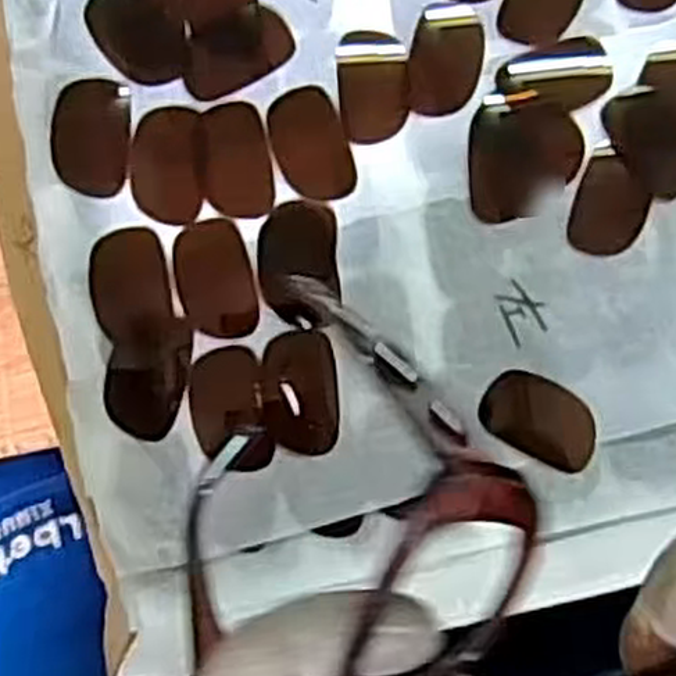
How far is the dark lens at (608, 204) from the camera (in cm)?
45.9
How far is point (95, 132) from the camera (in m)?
0.441
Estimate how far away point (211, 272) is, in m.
0.438
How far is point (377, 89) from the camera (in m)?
0.460
